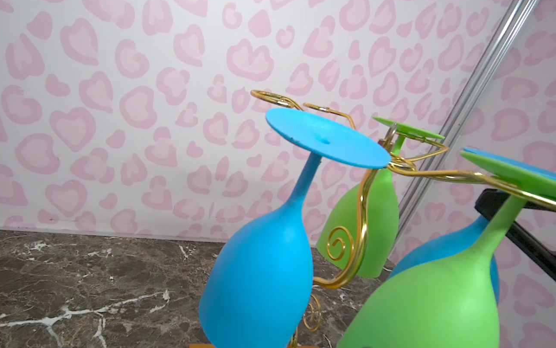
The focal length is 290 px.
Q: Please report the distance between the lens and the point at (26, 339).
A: Close to 28.9 centimetres.
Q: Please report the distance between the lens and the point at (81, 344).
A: Close to 31.5 centimetres.
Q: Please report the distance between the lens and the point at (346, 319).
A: Close to 59.1 centimetres.
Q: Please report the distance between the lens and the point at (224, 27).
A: Close to 54.0 centimetres.
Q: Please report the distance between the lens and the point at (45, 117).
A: Close to 43.1 centimetres.
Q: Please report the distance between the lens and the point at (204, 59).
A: Close to 53.9 centimetres.
